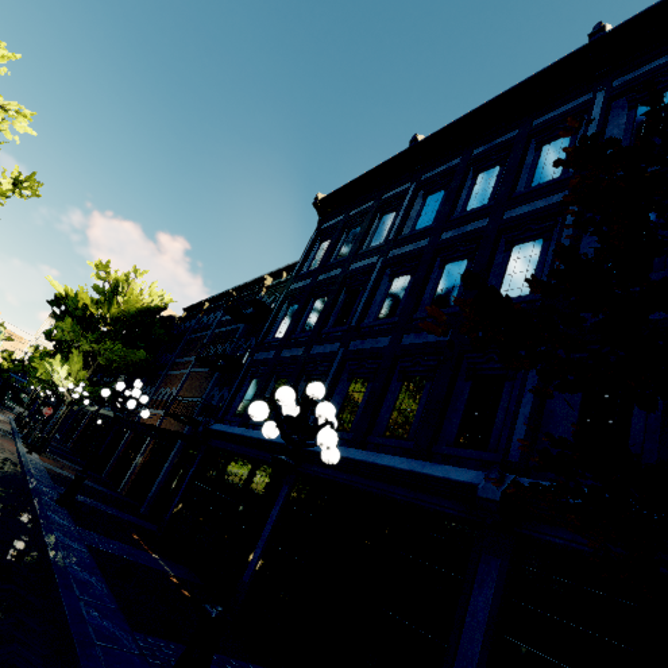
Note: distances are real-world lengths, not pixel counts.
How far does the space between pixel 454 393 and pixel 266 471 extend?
522 cm

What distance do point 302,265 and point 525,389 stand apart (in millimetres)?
11136

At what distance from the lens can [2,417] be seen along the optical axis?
3172cm

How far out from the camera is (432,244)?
10861 millimetres

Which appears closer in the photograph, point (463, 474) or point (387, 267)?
point (463, 474)

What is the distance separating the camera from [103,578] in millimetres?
6675

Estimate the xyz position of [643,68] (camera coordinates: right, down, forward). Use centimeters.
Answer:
(613, -530, 929)

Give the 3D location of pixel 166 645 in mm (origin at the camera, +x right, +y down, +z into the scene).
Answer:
(-2175, 4051, 5367)

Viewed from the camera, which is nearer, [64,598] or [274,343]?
[64,598]

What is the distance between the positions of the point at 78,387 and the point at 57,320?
1137 cm

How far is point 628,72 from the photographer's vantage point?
9.49m

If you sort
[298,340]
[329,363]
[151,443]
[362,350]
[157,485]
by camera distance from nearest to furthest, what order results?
[362,350] < [329,363] < [298,340] < [157,485] < [151,443]

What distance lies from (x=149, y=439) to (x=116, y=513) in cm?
751

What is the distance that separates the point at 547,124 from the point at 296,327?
8402mm

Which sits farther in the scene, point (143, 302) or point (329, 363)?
point (143, 302)

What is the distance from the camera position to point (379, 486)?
7640 mm

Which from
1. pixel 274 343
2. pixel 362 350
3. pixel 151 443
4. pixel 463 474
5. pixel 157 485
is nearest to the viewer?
pixel 463 474

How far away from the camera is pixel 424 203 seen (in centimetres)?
1270

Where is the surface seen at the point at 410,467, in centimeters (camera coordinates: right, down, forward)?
(125, 221, 722)

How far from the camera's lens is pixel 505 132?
37.8 feet

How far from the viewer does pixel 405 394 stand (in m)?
8.81

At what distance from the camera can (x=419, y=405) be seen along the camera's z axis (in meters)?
8.34

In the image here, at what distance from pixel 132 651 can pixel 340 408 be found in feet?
20.1
